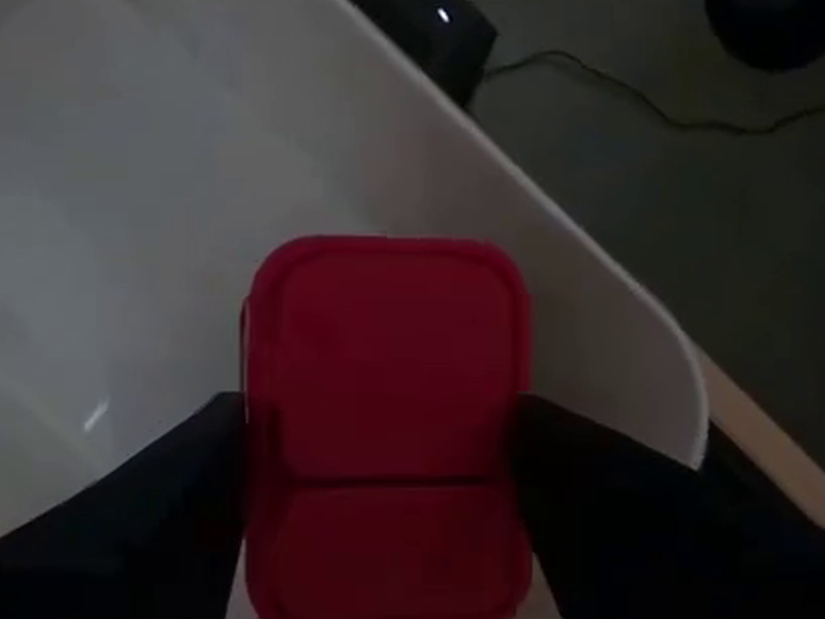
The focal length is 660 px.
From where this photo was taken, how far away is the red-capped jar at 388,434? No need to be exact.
Its depth is about 11 cm.
